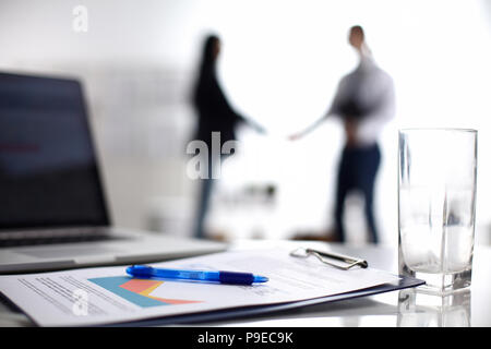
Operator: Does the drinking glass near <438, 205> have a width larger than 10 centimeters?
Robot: nope
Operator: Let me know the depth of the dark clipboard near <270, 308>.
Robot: 59.3 centimeters
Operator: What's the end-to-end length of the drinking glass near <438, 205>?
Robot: 14.9 centimeters
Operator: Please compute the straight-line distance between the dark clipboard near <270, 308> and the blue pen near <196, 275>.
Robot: 9.6 centimeters
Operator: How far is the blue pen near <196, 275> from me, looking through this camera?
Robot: 66.3 centimeters
